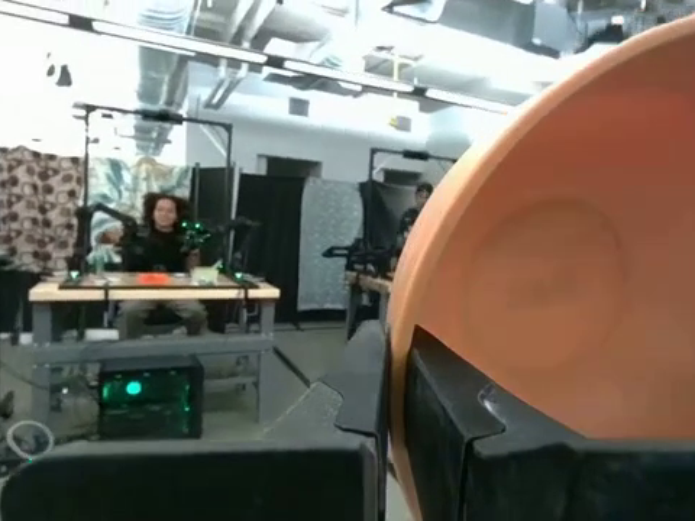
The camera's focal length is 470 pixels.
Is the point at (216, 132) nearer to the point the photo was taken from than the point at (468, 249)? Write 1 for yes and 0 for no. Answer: 0
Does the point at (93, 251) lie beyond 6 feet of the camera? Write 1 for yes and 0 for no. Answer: 1
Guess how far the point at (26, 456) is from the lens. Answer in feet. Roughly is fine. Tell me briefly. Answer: Around 7 feet.
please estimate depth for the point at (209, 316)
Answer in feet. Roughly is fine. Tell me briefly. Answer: About 9 feet.
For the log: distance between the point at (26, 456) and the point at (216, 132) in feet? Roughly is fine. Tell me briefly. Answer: I get 8 feet.
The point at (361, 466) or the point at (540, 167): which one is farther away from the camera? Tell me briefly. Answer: The point at (540, 167) is more distant.
